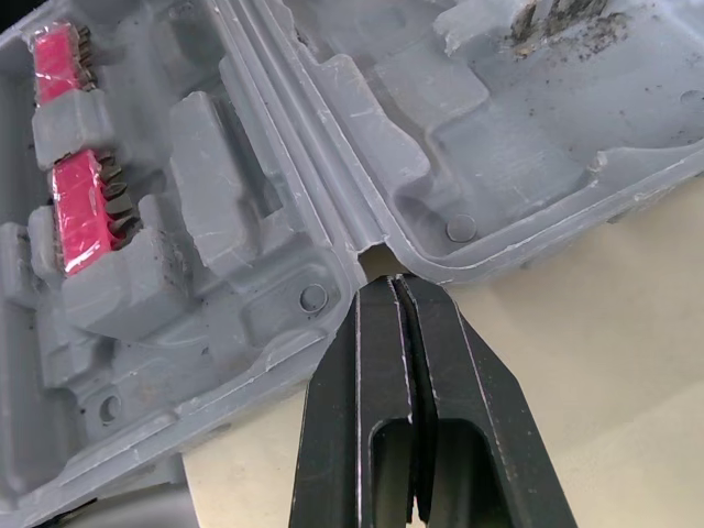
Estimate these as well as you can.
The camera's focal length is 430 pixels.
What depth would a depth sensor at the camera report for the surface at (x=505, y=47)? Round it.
~5 inches
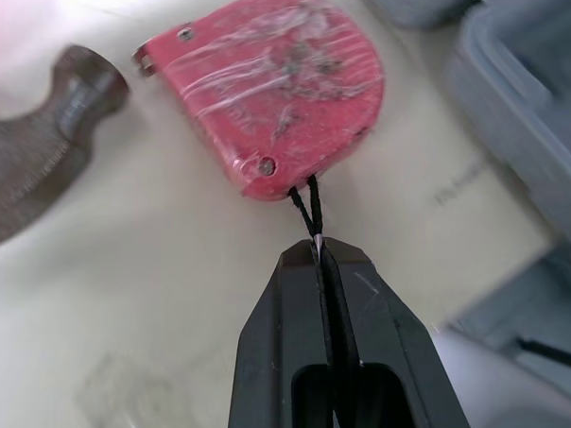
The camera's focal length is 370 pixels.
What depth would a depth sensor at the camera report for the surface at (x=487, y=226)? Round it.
~4 inches
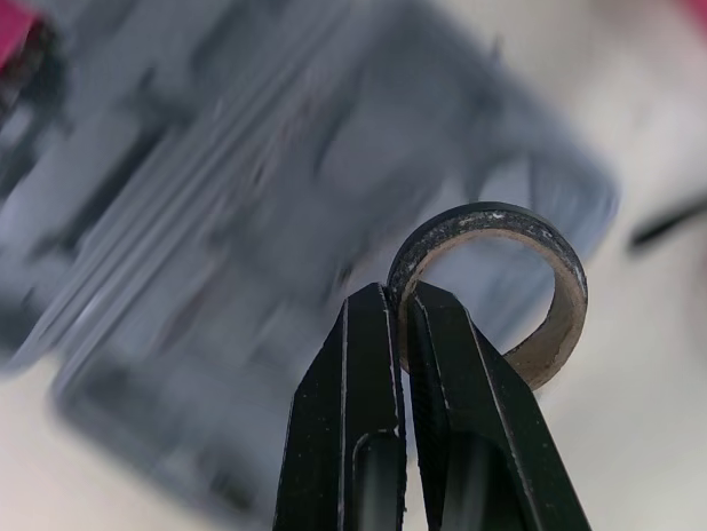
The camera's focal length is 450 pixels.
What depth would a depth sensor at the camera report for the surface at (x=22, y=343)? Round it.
~6 inches
